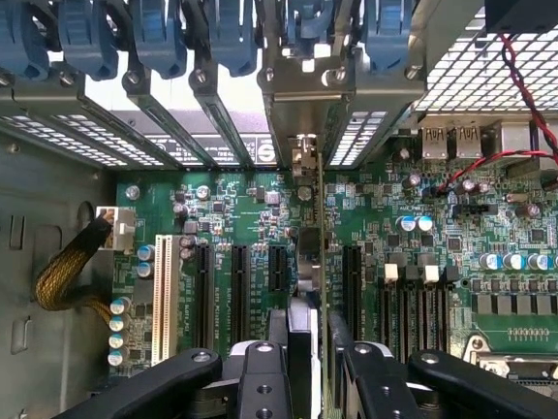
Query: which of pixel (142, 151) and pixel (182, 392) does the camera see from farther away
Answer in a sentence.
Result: Pixel (142, 151) lies farther out.
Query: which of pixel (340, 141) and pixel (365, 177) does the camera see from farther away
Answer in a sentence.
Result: Pixel (365, 177) lies farther out.
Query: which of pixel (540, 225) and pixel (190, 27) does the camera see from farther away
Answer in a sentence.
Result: Pixel (540, 225) lies farther out.
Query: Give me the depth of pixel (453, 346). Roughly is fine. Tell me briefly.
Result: About 205 millimetres.
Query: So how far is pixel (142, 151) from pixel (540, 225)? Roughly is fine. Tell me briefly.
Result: About 215 millimetres apart.
